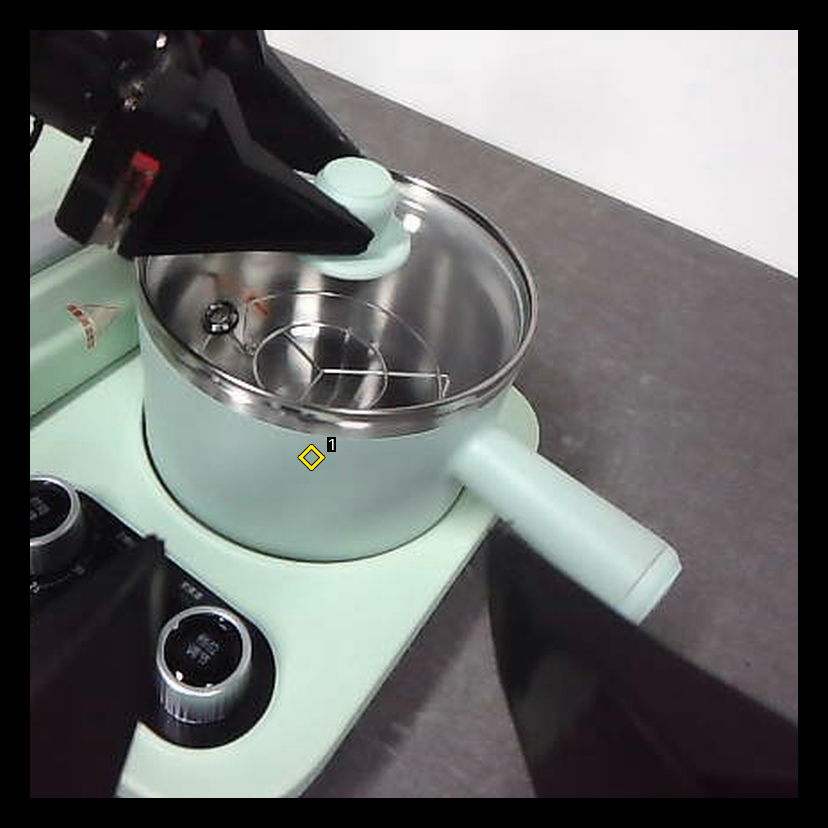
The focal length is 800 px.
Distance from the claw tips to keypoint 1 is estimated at 15.5 centimetres.
